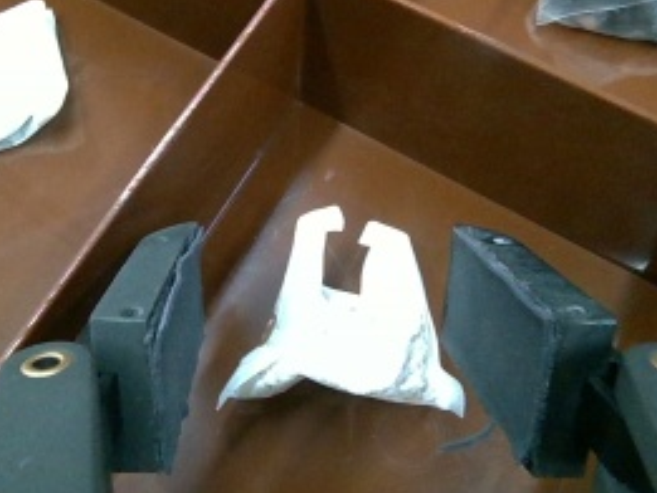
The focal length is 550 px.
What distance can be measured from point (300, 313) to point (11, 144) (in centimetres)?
9.7

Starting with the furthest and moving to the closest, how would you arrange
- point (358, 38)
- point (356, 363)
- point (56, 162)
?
point (56, 162) → point (358, 38) → point (356, 363)

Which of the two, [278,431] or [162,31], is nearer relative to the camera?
[278,431]

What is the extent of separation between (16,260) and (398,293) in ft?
0.31

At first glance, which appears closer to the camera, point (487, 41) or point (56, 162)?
point (487, 41)

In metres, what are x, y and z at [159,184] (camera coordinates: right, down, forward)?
(-0.030, -0.011, 0.093)

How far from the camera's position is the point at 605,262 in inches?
5.47

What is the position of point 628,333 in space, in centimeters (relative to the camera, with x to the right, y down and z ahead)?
(7.0, 2.0, 13.5)

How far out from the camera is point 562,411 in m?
0.07

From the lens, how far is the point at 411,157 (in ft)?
0.47

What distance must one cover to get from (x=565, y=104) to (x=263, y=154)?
6.9cm

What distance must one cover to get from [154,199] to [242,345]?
0.05 meters

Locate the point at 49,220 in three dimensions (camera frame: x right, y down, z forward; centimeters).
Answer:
(-7.1, -0.7, 13.2)

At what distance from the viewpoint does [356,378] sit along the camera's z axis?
94 mm

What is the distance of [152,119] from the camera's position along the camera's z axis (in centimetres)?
14.2

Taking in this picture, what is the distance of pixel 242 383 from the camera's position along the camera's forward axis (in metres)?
0.10

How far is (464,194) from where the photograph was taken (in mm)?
142

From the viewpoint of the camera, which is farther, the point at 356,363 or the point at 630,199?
the point at 630,199

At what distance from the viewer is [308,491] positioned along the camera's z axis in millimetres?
119

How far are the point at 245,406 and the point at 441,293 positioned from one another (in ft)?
0.17

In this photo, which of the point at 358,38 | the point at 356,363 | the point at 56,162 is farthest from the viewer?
the point at 56,162

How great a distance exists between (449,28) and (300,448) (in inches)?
3.60

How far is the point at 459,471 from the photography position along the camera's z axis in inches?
4.84
